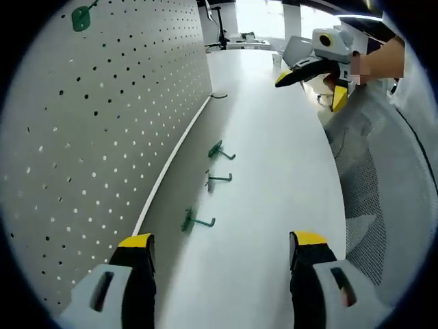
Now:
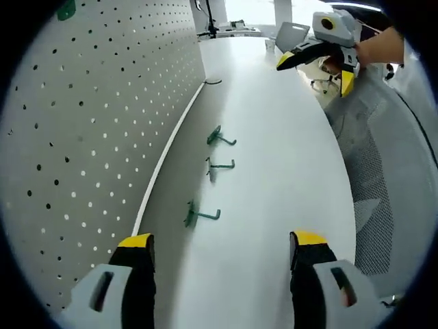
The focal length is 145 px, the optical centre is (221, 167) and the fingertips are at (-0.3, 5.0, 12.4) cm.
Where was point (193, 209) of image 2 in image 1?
[191, 216]
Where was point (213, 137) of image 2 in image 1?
[214, 151]
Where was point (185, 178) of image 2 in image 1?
[185, 187]
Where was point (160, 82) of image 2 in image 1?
[168, 96]
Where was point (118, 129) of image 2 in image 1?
[127, 138]
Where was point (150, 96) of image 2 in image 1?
[158, 109]
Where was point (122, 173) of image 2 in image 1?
[128, 178]
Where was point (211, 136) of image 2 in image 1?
[212, 150]
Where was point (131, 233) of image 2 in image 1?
[132, 233]
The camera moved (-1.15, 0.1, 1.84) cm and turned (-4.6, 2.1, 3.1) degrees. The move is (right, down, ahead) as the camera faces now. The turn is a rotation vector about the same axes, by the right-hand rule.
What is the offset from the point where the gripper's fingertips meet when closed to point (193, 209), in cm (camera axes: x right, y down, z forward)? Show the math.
Same point in image 1: (191, 216)
Lens distortion: small
With the camera's turn undone = (191, 216) rotated by (4.6, -2.1, -3.1) degrees = (189, 205)
Parallax in x = 189 - 193 = -4 px, too small to triangulate
Depth by eye ≈ 20.2 cm
Right of the camera ≈ -4.0 cm
Down from the camera ≈ 6.1 cm
Offset = (right, down, depth) - fingertips = (-4.0, 6.1, 20.2) - (-0.3, 5.0, 12.4) = (-3.7, 1.1, 7.8) cm
Is that point where the fingertips would close? no
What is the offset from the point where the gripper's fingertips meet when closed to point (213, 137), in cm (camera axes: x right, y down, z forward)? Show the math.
Same point in image 1: (214, 151)
Lens distortion: small
With the camera's turn undone = (214, 151) rotated by (4.6, -2.1, -3.1) degrees = (207, 140)
Parallax in x = 207 - 213 = -6 px, too small to triangulate
Depth by eye ≈ 26.4 cm
Right of the camera = (x - centre x) * depth / focal length = (213 - 221) * 26.4 / 145 = -1.5 cm
Down from the camera = (y - centre y) * depth / focal length = (137 - 167) * 26.4 / 145 = -5.5 cm
Offset = (right, down, depth) - fingertips = (-1.5, -5.5, 26.4) - (-0.3, 5.0, 12.4) = (-1.2, -10.5, 14.0) cm
Is that point where the fingertips would close? no
